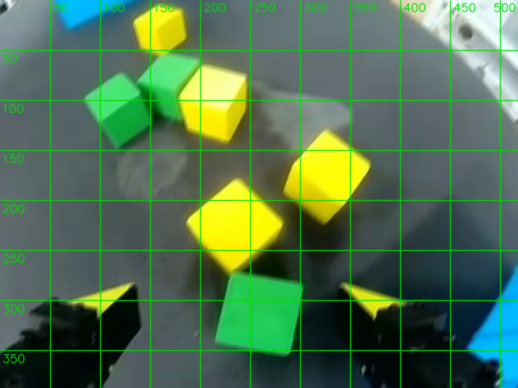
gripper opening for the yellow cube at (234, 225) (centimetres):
3.1
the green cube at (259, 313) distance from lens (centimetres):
9.6
